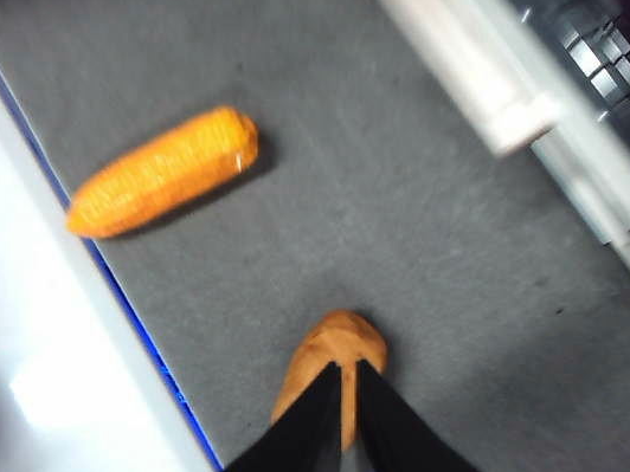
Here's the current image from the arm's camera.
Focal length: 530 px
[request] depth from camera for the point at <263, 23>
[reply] About 42.6 centimetres.
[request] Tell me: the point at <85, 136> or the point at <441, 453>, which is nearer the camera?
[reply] The point at <441, 453>.
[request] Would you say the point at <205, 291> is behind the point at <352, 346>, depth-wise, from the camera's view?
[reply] Yep.
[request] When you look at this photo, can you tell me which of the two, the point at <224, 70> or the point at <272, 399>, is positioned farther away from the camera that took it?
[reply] The point at <224, 70>.
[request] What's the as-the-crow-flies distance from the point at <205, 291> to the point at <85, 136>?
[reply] About 14.2 centimetres.
